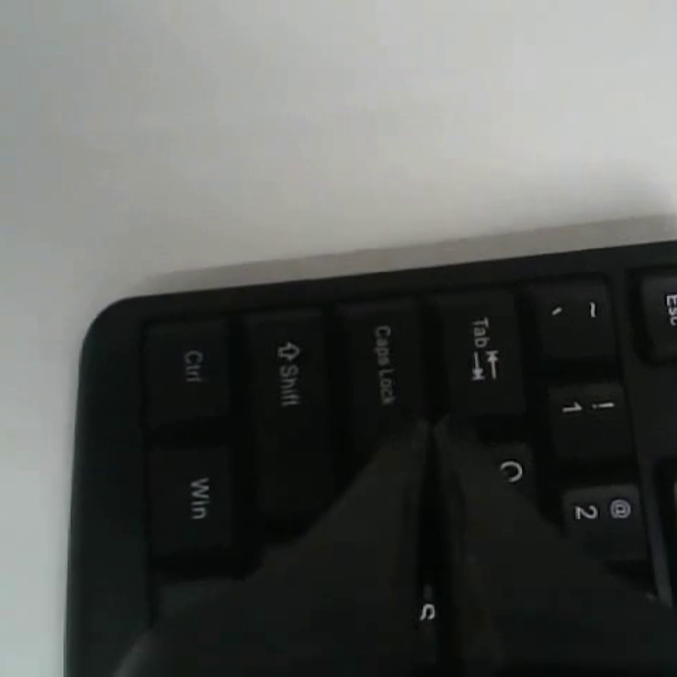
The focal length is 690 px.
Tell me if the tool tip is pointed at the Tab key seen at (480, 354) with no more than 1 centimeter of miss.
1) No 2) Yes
1)
